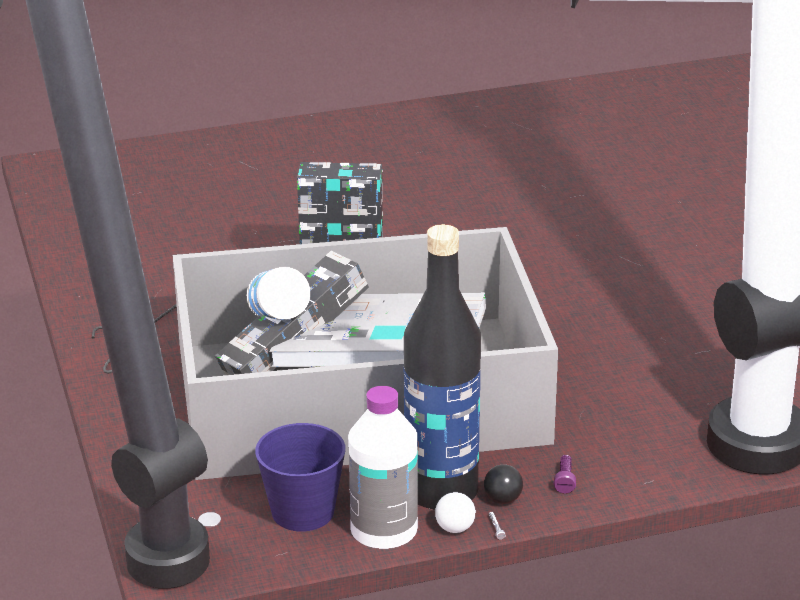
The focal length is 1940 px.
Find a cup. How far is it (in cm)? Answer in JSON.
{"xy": [301, 473], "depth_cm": 197.1}
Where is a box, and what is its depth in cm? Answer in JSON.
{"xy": [322, 308], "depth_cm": 209.2}
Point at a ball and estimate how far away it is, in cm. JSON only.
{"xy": [455, 512], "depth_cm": 190.3}
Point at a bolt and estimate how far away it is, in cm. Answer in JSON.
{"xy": [565, 476], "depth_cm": 196.9}
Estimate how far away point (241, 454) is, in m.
1.997
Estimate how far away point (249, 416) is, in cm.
197.4
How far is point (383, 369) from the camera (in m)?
1.970
